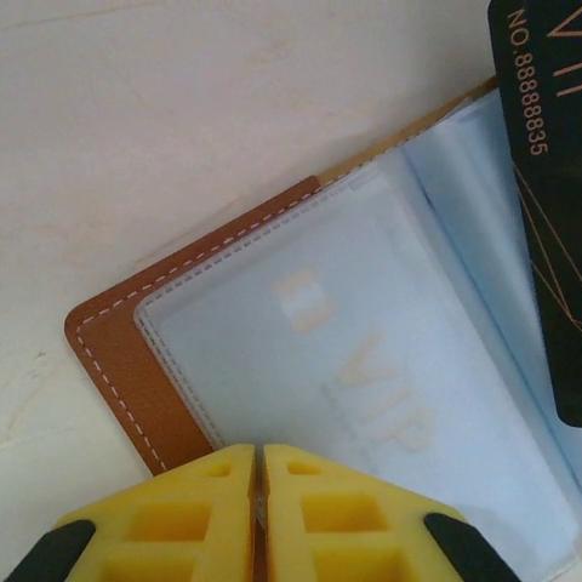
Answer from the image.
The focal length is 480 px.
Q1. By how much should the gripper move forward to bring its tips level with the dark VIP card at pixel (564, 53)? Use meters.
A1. 0.018

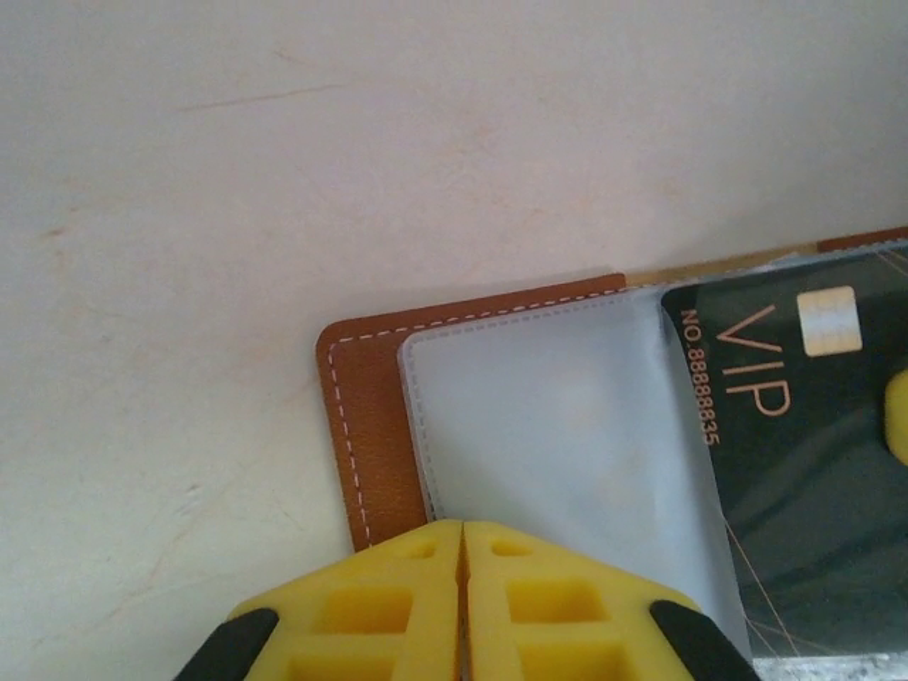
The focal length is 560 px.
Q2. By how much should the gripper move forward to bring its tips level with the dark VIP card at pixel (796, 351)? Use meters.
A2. 0.015

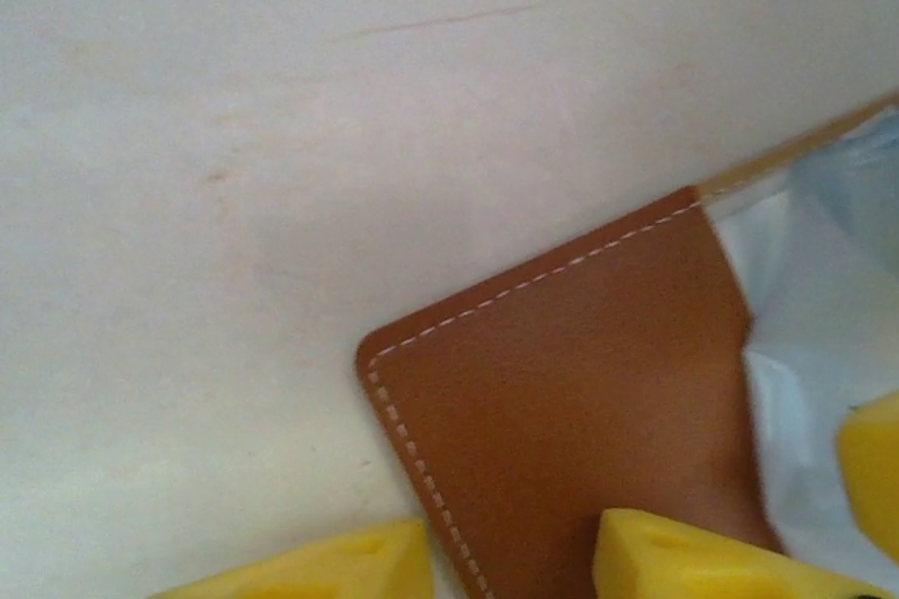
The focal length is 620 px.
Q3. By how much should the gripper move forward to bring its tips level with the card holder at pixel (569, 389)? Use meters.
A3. 0.011

